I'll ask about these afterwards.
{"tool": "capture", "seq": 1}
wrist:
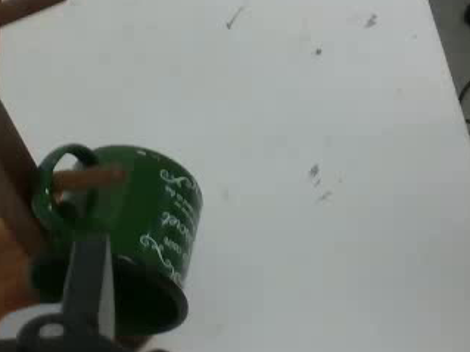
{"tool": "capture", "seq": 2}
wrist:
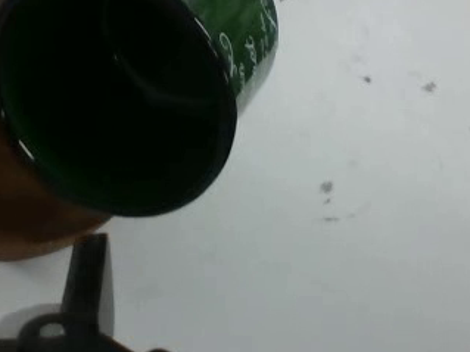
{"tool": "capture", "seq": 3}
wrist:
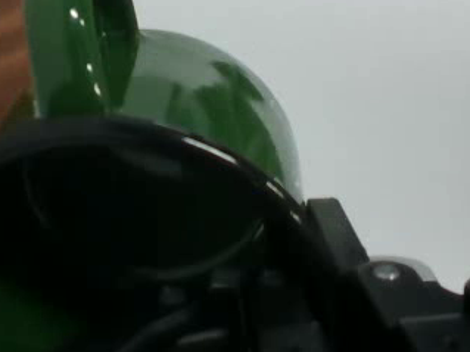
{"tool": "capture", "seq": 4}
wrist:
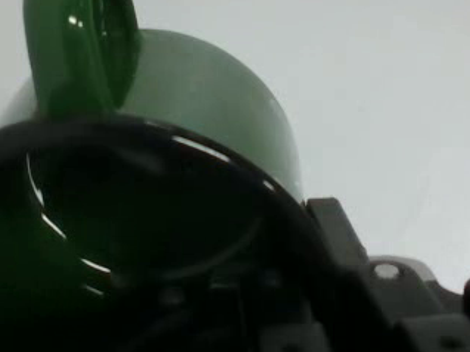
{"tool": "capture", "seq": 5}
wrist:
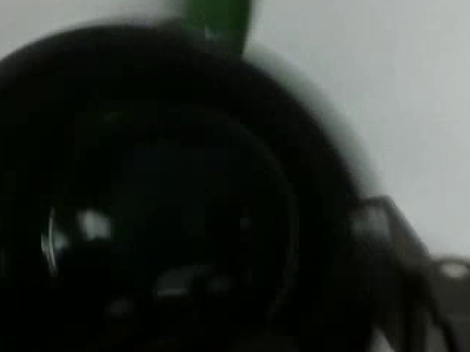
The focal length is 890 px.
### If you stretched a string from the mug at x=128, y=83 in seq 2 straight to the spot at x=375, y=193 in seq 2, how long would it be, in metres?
0.170 m

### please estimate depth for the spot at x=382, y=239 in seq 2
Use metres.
0.459 m

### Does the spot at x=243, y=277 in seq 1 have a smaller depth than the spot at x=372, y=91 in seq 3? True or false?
False

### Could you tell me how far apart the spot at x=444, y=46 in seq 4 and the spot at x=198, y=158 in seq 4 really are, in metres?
0.213 m

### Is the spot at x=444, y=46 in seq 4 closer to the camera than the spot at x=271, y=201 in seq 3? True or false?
False

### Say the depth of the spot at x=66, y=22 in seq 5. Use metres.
0.246 m

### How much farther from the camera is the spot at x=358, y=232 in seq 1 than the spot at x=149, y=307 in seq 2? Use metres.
0.229 m

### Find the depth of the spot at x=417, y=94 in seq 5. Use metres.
0.239 m

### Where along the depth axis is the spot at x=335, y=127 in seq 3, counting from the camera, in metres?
0.424 m

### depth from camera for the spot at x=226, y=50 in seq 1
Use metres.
0.672 m

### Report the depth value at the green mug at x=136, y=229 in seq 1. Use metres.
0.460 m

